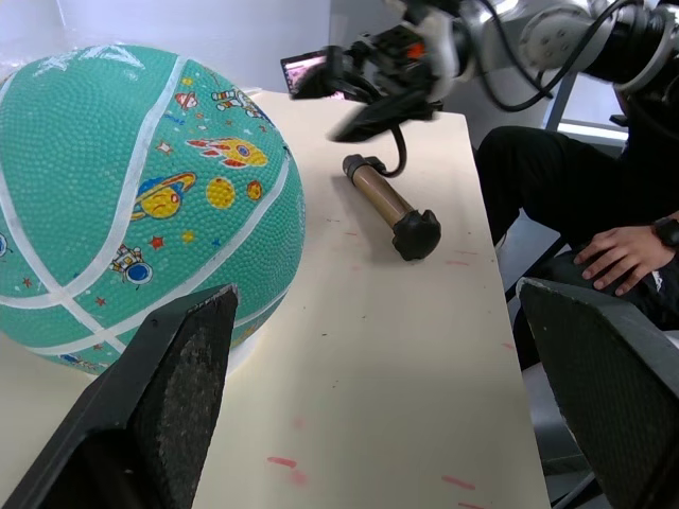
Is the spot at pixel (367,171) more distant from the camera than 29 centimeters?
Yep.
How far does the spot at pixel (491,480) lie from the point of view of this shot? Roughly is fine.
Approx. 21 centimeters.
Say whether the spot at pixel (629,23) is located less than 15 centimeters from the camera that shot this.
Nope.
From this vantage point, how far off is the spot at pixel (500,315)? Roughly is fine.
Approx. 32 centimeters.
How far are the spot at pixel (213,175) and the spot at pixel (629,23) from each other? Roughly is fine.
Approx. 35 centimeters.
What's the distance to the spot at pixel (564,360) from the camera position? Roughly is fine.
Approx. 8 centimeters.
